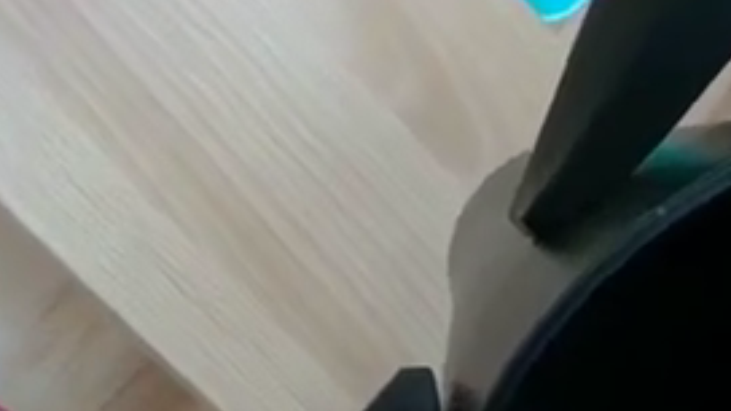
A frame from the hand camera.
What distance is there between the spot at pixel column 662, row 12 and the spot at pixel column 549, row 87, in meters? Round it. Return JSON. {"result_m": 0.25}
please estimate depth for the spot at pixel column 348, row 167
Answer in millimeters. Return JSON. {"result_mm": 294}
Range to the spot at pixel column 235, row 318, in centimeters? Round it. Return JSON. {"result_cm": 27}
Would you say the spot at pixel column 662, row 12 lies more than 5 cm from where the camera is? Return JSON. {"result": true}
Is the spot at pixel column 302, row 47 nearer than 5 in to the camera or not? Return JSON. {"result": false}
